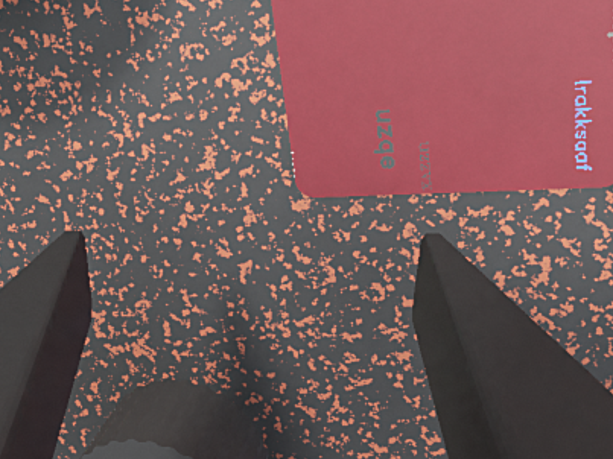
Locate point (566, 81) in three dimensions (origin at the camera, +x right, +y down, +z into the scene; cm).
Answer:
(4.1, -2.3, 13.3)

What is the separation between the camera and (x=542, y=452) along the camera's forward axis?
76 millimetres

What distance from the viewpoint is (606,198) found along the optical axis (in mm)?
140

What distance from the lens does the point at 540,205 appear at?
14.3 centimetres

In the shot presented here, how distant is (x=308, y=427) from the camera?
172 millimetres

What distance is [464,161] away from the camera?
0.464ft

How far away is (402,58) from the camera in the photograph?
0.448ft

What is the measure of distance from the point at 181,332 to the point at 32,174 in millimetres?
44

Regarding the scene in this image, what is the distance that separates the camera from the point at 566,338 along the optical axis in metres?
0.152

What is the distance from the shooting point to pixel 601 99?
0.133m

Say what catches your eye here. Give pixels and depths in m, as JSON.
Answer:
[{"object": "card", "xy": [446, 2], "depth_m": 0.131}]

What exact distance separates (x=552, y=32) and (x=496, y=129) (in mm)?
18

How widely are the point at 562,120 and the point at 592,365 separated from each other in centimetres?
4.6

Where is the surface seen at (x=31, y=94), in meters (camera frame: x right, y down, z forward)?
(-0.052, -0.026, 0.154)
